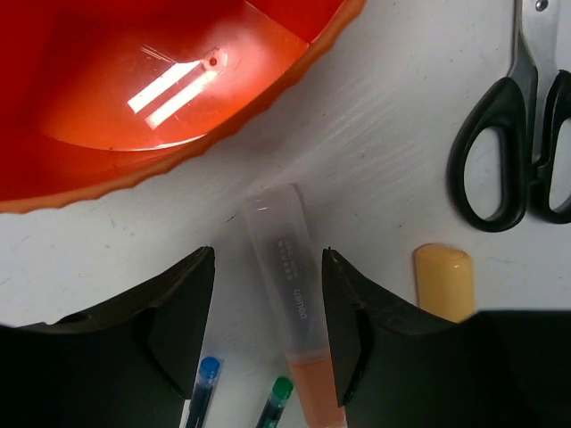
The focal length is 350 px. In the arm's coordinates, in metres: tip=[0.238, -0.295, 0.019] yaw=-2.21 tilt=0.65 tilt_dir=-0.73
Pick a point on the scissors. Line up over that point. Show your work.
Scissors: pixel (526, 106)
Going straight down, the gripper lands at: (266, 256)
Error right in the picture ≈ 0.104 m
Error up in the picture ≈ 0.063 m
Picture right, in the arm's axes = (cos(yaw), sin(yaw)) = (cos(-2.21), sin(-2.21)) = (-0.597, -0.803)
Picture up, in the arm's axes = (-sin(yaw), cos(yaw)) = (0.803, -0.597)
Move = error right · picture right + error up · picture up = 0.104 · (-0.597, -0.803) + 0.063 · (0.803, -0.597) = (-0.011, -0.121) m
Target = tip + move = (0.238, -0.295) + (-0.011, -0.121) = (0.227, -0.416) m
Distance to move = √((-0.011)² + (-0.121)²) = 0.121 m
Lined up already (within 0.02 m)? 0.121 ≥ 0.02, so no
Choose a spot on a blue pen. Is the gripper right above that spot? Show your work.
Blue pen: pixel (209, 369)
Going straight down, the gripper lands at: (266, 256)
Error right in the picture ≈ -0.028 m
Error up in the picture ≈ -0.059 m
Picture right, in the arm's axes = (cos(yaw), sin(yaw)) = (cos(-2.21), sin(-2.21)) = (-0.597, -0.803)
Picture up, in the arm's axes = (-sin(yaw), cos(yaw)) = (0.803, -0.597)
Move = error right · picture right + error up · picture up = -0.028 · (-0.597, -0.803) + (-0.059) · (0.803, -0.597) = (-0.031, 0.058) m
Target = tip + move = (0.238, -0.295) + (-0.031, 0.058) = (0.207, -0.237) m
Distance to move = √((-0.031)² + 0.058²) = 0.066 m
Lined up (within 0.02 m)? 0.066 ≥ 0.02, so no
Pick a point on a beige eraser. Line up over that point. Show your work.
Beige eraser: pixel (444, 267)
Going straight down, the gripper lands at: (266, 256)
Error right in the picture ≈ 0.074 m
Error up in the picture ≈ -0.002 m
Picture right, in the arm's axes = (cos(yaw), sin(yaw)) = (cos(-2.21), sin(-2.21)) = (-0.597, -0.803)
Picture up, in the arm's axes = (-sin(yaw), cos(yaw)) = (0.803, -0.597)
Move = error right · picture right + error up · picture up = 0.074 · (-0.597, -0.803) + (-0.002) · (0.803, -0.597) = (-0.046, -0.058) m
Target = tip + move = (0.238, -0.295) + (-0.046, -0.058) = (0.192, -0.353) m
Distance to move = √((-0.046)² + (-0.058)²) = 0.074 m
Lined up already (within 0.02 m)? 0.074 ≥ 0.02, so no
